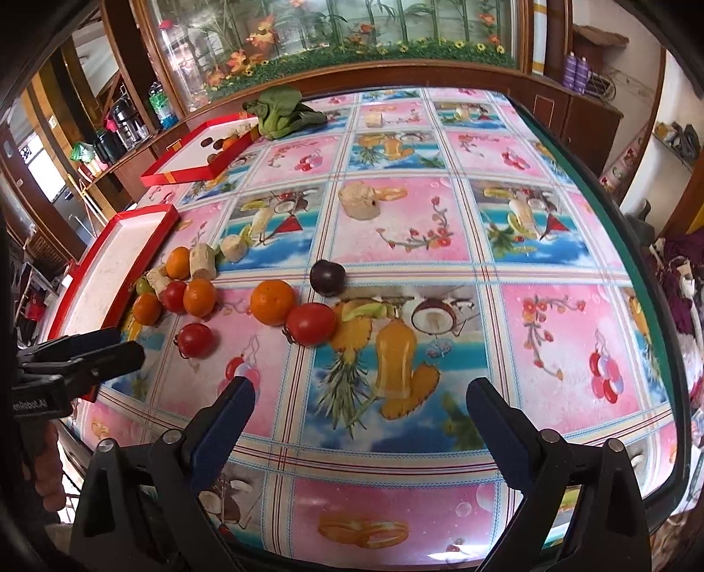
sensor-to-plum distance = 0.203 m
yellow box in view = NO
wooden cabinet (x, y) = (x=335, y=75)
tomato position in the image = (x=311, y=324)
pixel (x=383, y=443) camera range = 0.151 m
